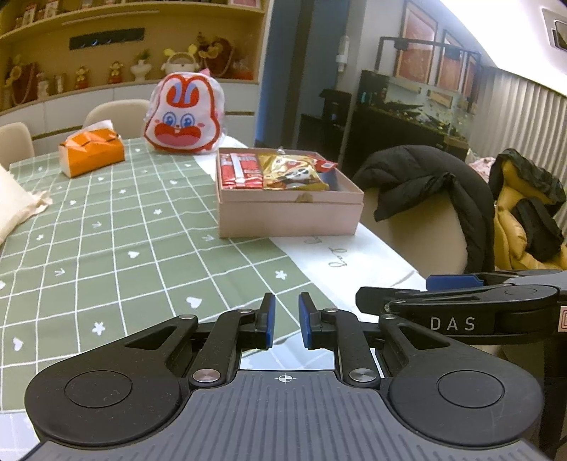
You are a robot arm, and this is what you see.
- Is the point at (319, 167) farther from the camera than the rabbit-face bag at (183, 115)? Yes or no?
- no
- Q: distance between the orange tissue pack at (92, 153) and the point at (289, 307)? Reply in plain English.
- A string stretched from the orange tissue pack at (92, 153) to the point at (289, 307) would measure 53.9cm.
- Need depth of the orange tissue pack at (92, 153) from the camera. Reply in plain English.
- Along the camera's viewing axis, the orange tissue pack at (92, 153) is 45.7cm out.
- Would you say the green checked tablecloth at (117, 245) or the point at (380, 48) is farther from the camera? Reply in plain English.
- In this photo, of the green checked tablecloth at (117, 245) and the point at (380, 48), the more distant one is the point at (380, 48).
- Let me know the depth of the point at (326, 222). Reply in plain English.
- Measured from the camera, the point at (326, 222) is 36.9cm away.
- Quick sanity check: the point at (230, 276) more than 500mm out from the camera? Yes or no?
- no
